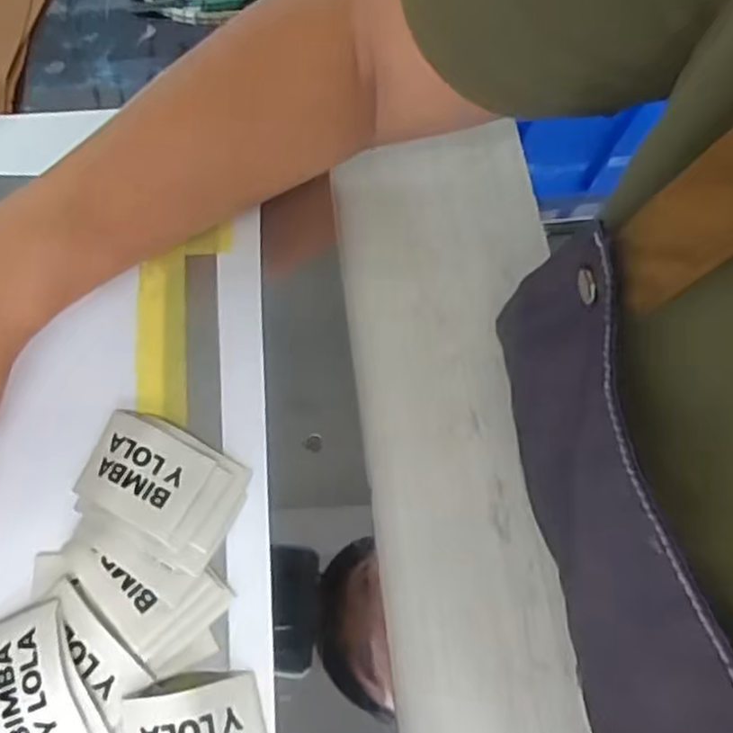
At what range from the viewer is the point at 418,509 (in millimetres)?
340

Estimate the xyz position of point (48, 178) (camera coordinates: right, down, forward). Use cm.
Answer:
(-13.8, -8.1, 28.3)

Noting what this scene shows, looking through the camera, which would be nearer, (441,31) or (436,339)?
(441,31)

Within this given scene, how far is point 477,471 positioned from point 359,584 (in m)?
0.33

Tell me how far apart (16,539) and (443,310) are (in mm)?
234

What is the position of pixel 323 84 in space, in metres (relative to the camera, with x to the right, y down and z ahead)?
(-0.021, -0.128, 0.313)

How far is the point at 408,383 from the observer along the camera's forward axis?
0.36m

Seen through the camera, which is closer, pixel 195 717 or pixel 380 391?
pixel 195 717

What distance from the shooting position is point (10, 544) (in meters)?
0.29

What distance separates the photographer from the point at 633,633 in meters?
0.22

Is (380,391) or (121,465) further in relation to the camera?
(380,391)

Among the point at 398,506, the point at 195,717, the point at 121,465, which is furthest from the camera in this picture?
the point at 398,506

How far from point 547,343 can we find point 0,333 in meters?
0.21

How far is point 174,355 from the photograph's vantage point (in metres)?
0.34

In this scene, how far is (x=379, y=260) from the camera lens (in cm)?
39.2

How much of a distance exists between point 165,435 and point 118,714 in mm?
111

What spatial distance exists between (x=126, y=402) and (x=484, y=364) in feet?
0.59

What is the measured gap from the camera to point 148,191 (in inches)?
11.33

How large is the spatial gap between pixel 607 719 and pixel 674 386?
0.11m

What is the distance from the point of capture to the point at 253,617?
301 millimetres

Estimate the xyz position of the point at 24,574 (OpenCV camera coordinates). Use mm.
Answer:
(-148, 89, 292)

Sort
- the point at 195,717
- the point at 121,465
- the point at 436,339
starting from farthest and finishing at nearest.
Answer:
the point at 436,339 > the point at 121,465 > the point at 195,717

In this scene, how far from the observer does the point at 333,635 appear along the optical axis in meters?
0.63
